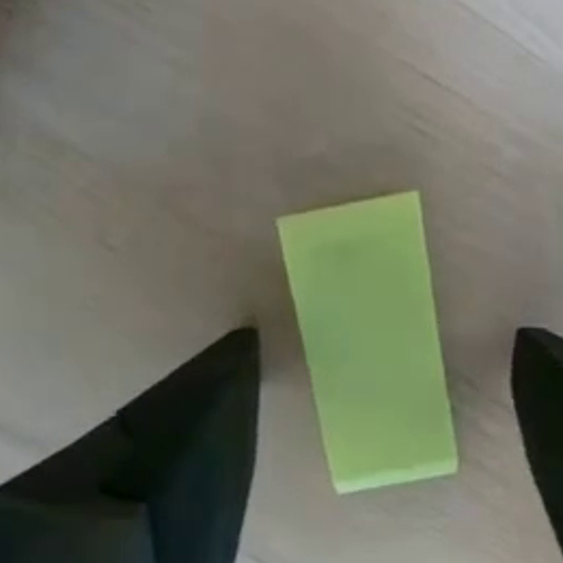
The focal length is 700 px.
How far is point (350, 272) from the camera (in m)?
0.106
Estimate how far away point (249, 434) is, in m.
0.094
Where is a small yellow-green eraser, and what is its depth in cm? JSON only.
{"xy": [352, 244], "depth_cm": 10.4}
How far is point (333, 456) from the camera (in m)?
0.118
